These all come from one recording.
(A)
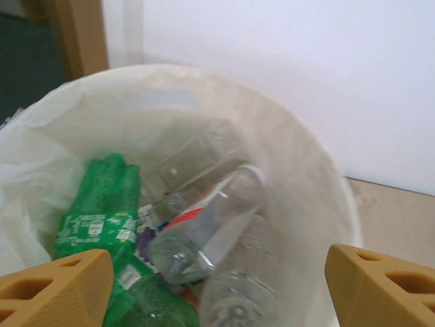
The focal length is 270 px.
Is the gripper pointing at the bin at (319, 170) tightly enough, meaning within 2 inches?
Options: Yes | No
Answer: No
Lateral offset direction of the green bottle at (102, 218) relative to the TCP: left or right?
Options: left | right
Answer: left
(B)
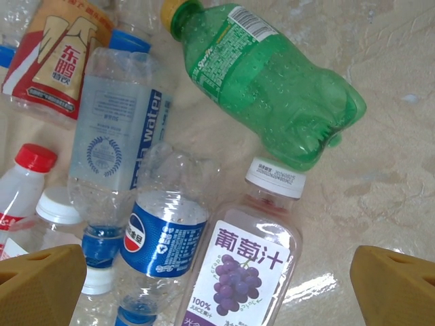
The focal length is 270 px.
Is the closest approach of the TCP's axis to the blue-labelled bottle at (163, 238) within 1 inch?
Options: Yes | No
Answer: No
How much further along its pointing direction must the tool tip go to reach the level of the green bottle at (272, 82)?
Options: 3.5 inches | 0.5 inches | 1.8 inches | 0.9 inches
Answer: 3.5 inches
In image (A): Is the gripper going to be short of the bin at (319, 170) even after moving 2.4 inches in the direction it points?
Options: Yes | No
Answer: Yes
